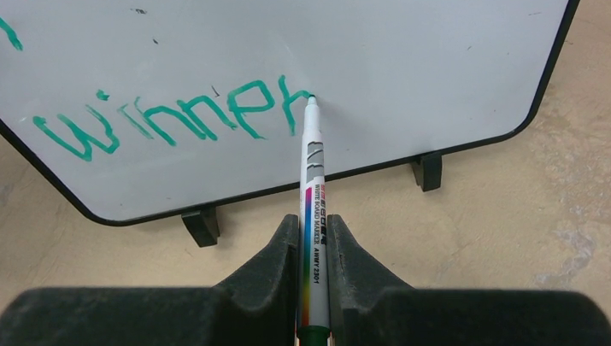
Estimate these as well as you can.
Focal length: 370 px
The spot at (426, 69) appears at a camera distance of 196 mm.
The whiteboard near (427, 50) lies at roughly 187 mm from the camera.
Looking through the camera, the worktop near (496, 230) is about 263 mm away.
The direct distance between the spot at (514, 11) and the white marker near (311, 170) works out to 128 mm.
The range from the camera to the spot at (373, 32) is 177 mm.
Of the spot at (224, 137) and the spot at (53, 78), nearest the camera position is the spot at (53, 78).
